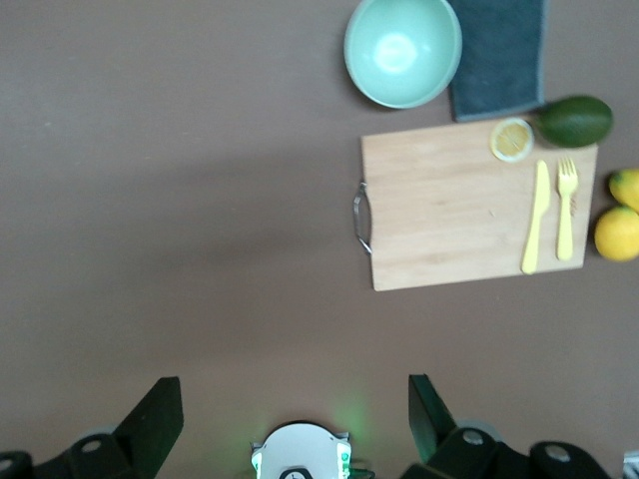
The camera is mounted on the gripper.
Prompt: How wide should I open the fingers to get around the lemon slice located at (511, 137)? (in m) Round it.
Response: Roughly 0.06 m.

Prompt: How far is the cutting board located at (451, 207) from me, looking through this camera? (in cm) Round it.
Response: Around 56 cm.

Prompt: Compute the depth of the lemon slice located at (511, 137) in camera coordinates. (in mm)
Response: 526 mm from the camera.

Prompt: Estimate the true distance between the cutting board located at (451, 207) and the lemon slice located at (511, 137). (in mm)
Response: I get 122 mm.

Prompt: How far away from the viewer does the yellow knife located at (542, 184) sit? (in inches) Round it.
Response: The camera is 22 in from the yellow knife located at (542, 184).

